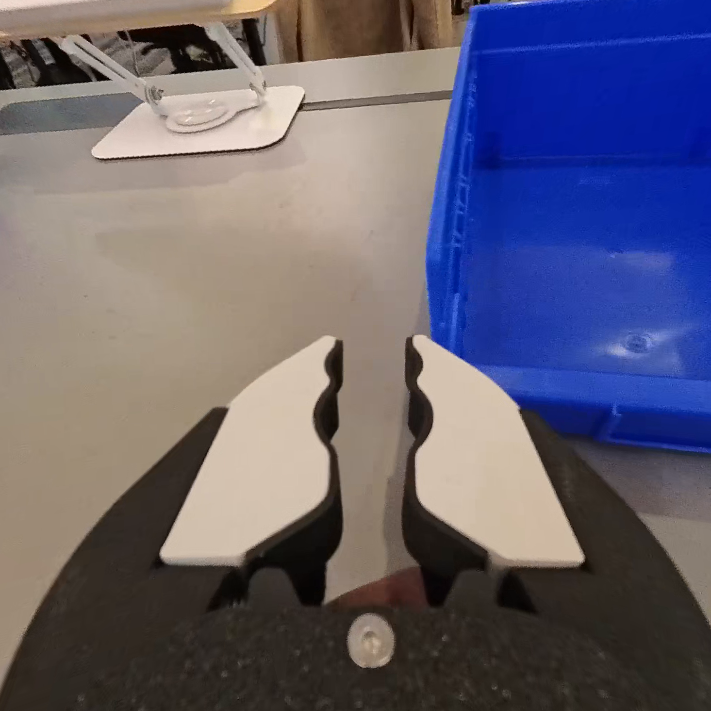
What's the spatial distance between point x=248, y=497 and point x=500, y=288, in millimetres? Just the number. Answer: 220
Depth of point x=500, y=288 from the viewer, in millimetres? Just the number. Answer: 247
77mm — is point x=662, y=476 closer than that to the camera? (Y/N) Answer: N
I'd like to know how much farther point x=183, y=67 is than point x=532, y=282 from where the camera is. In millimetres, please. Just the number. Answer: 2320
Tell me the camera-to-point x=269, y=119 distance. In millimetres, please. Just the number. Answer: 462
